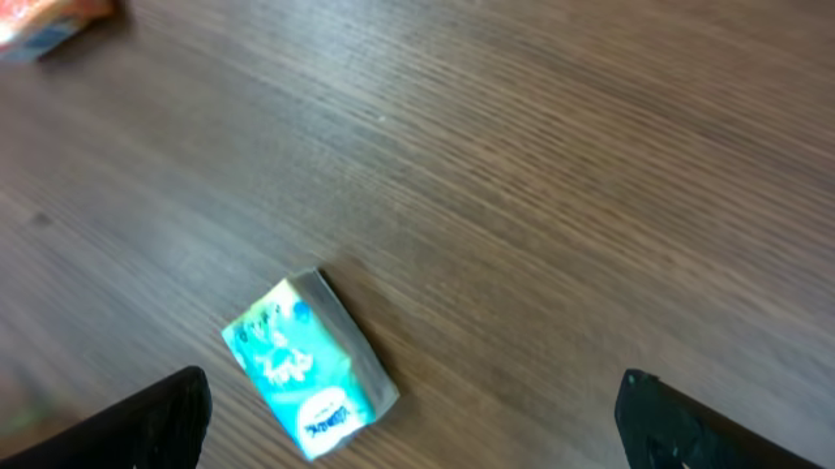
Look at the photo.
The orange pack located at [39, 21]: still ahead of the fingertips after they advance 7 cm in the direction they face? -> yes
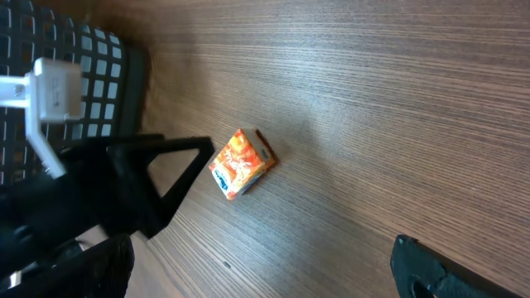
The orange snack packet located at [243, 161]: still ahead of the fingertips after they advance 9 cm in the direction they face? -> yes
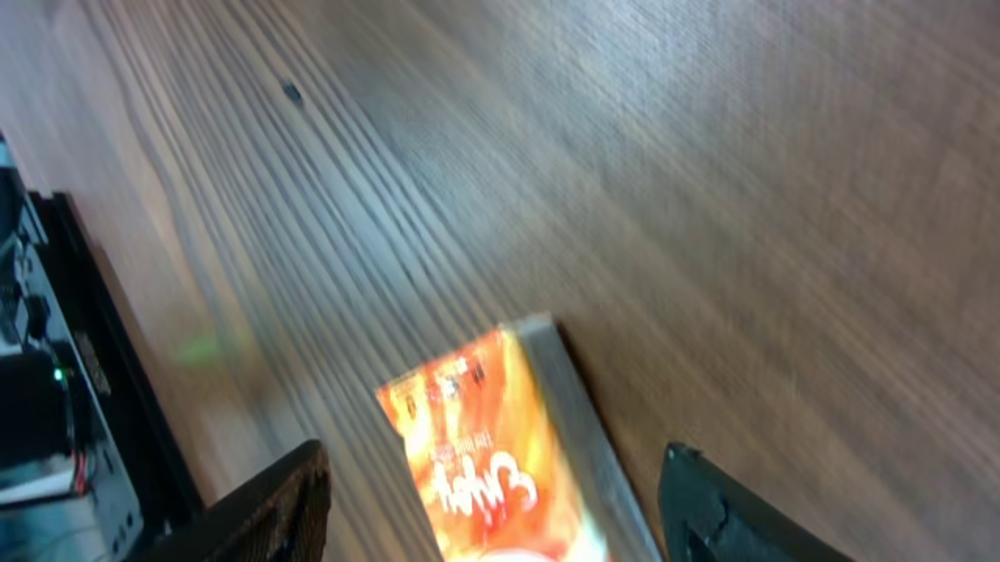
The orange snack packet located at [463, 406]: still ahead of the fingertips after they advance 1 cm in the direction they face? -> yes
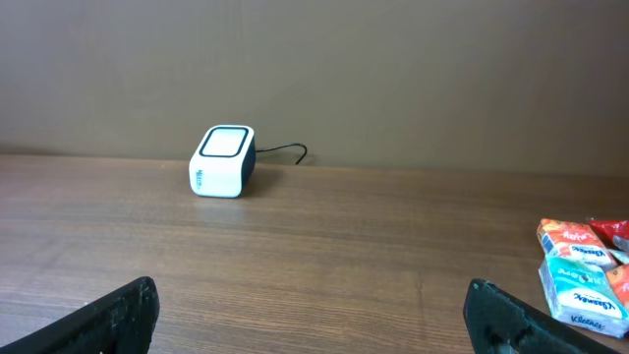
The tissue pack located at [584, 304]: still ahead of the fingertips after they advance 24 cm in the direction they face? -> no
